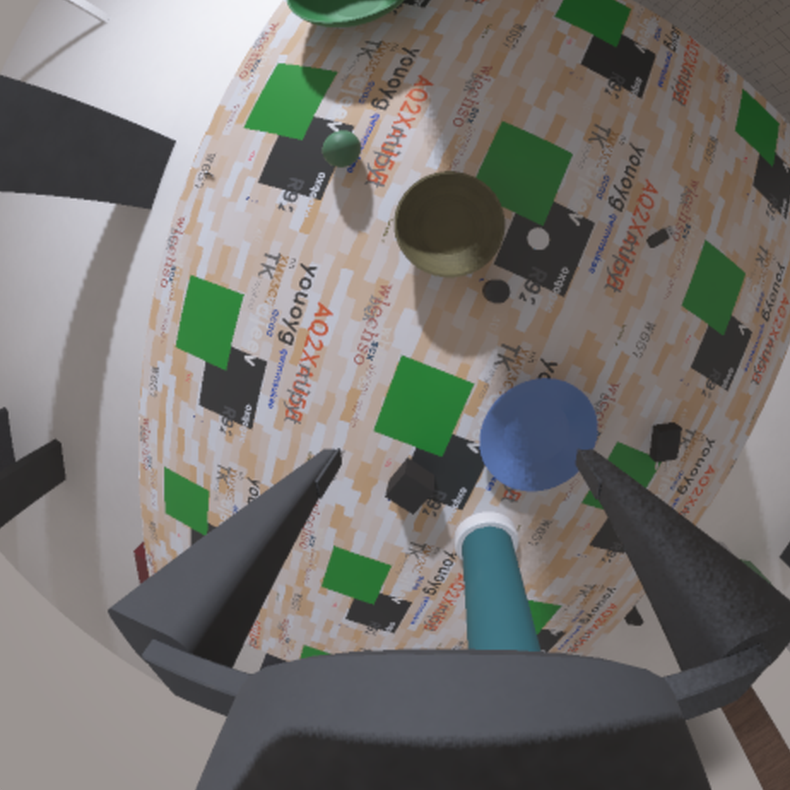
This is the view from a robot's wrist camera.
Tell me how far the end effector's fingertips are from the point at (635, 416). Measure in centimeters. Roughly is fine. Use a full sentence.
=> The straight-line distance between the gripper tips and the point at (635, 416) is 38 cm.
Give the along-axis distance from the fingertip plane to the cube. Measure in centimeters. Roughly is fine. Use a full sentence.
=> The cube lies ahead of the gripper tips, along the gripper axis, by 24 cm.
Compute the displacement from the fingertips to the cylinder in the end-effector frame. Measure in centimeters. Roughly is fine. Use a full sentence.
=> To land the fingertips on the cylinder, translate the gripper 4 cm to the right, 6 cm up and 25 cm forward.
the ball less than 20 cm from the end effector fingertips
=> no
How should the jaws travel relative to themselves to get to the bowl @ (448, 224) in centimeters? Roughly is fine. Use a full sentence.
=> The move that takes the tool tip to the bowl @ (448, 224), in its own frame, is 1 cm to the left, 14 cm up and 28 cm forward.
